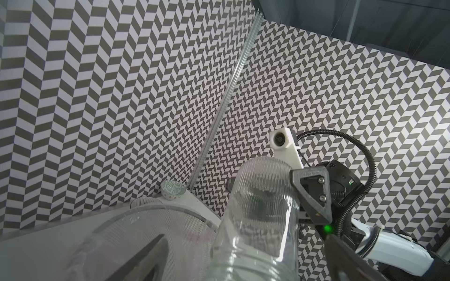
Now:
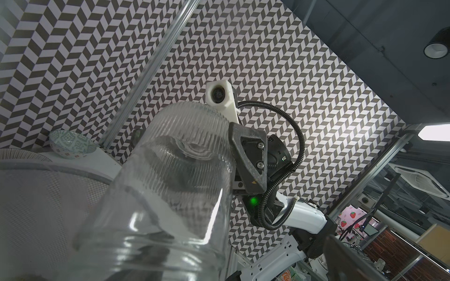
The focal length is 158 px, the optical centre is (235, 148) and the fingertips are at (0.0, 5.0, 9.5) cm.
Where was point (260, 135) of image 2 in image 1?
[319, 171]
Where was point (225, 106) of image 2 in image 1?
[286, 147]
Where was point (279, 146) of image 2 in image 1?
[343, 171]
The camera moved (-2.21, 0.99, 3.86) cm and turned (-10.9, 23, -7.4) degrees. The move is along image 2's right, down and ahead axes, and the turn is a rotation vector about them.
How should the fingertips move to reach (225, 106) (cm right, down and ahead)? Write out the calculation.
Match in image 1: (286, 147)
Lens distortion: small, but non-square pixels can throw off triangulation
Depth ~ 21.7 cm
Right of the camera ~ -1.5 cm
Down from the camera ~ -5.4 cm
From the fingertips = (right, down, depth) - fingertips = (-1.5, -5.4, 21.7) - (0.0, 5.0, 9.5) = (-1.5, -10.4, 12.2) cm
Between the fingers? no
